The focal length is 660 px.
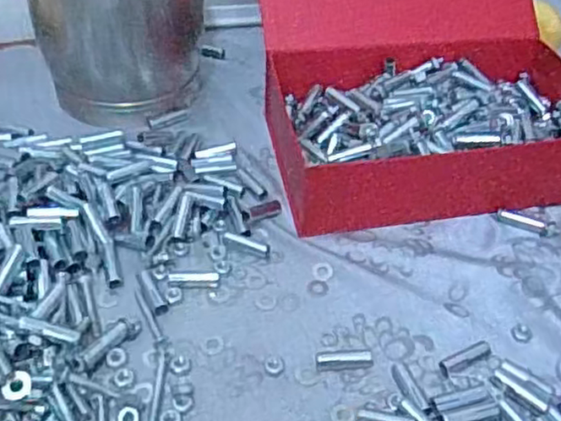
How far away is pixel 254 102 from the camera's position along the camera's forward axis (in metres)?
0.70

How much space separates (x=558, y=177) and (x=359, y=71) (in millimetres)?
230

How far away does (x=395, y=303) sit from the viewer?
508 mm

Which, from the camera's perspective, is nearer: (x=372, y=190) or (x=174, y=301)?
(x=174, y=301)

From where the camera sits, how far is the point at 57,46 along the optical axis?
2.035ft

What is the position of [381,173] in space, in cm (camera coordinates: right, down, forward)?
(8.7, -3.2, 55.4)

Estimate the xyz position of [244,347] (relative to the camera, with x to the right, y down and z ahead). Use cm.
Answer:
(-2.4, 9.5, 47.8)

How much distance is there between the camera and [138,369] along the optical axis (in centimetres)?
46.2

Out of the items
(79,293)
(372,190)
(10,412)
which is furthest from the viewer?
(372,190)

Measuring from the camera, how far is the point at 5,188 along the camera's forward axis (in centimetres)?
54.8

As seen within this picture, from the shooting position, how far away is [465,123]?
1.911ft

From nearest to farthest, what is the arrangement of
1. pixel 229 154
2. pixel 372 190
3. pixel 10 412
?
pixel 10 412
pixel 372 190
pixel 229 154

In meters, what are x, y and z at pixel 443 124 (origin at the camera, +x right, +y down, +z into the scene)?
(0.150, -0.078, 0.584)

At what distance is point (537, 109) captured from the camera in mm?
640

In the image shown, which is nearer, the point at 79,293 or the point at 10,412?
the point at 10,412

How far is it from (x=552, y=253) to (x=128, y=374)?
0.35m

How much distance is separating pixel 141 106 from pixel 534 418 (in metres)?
0.47

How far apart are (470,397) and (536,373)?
0.181ft

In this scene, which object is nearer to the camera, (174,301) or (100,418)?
(100,418)

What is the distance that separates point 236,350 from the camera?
18.73 inches

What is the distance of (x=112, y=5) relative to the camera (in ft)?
1.98

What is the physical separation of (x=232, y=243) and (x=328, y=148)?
0.12 metres

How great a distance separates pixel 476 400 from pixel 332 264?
15.3cm
